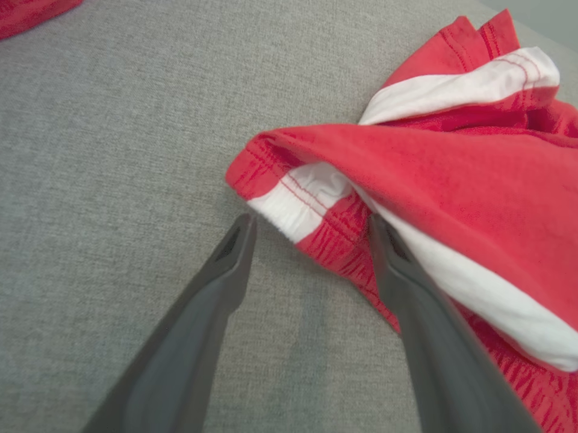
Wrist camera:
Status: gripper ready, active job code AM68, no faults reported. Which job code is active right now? The active job code is AM68.
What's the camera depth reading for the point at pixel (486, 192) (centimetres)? Around 10.4 cm.
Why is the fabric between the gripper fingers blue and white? It isn't blue and white; the fabric there is red and white.
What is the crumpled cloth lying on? A grey textured surface.
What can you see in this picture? I can see crumpled red and white fabric, a bit of red fabric in the top left corner, a grey textured surface and two dark gripper fingers.
